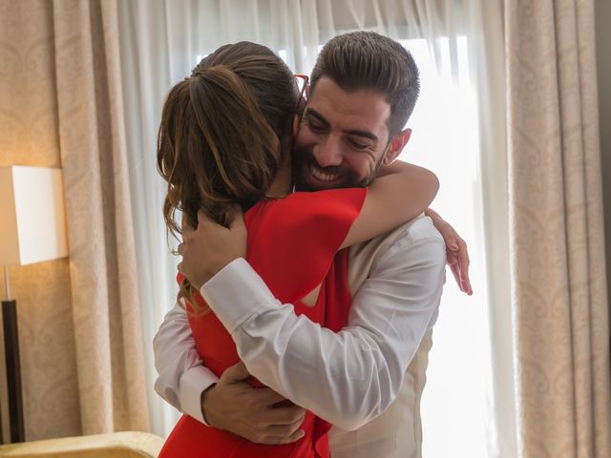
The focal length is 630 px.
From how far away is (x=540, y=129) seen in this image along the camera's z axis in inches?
102

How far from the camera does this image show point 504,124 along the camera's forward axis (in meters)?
2.75

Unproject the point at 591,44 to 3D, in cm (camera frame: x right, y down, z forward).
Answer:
(116, -75, 253)

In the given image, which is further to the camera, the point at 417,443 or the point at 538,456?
the point at 538,456

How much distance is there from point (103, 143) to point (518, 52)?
1824 mm

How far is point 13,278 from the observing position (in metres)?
2.83

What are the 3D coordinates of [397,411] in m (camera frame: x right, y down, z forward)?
(0.15, 0.29, 1.01)

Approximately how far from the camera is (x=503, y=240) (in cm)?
278

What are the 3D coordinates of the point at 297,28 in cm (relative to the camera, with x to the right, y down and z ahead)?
(-4, -87, 272)

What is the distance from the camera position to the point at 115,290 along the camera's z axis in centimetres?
283

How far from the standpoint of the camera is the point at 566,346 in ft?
8.53

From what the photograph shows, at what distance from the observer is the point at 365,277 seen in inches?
36.0

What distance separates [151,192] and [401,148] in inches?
77.4

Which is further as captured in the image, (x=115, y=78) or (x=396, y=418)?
(x=115, y=78)

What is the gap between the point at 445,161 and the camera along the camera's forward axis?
2.78 metres

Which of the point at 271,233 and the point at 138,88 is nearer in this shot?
the point at 271,233

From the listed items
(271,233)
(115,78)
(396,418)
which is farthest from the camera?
(115,78)

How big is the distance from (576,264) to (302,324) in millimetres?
2116

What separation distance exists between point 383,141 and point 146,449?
1698 millimetres

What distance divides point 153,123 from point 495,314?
5.77 feet

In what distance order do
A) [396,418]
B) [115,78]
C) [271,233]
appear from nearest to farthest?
[271,233], [396,418], [115,78]

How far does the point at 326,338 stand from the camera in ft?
2.57

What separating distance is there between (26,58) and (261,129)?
2271 mm
